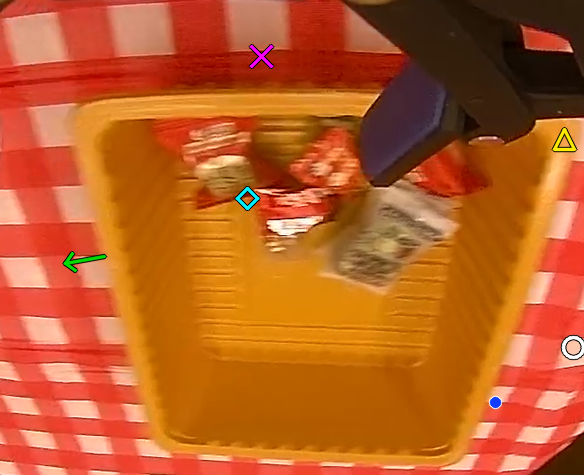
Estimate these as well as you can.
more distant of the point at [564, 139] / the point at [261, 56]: the point at [261, 56]
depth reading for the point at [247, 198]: 38 centimetres
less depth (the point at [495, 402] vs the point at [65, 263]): the point at [65, 263]
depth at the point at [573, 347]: 44 centimetres
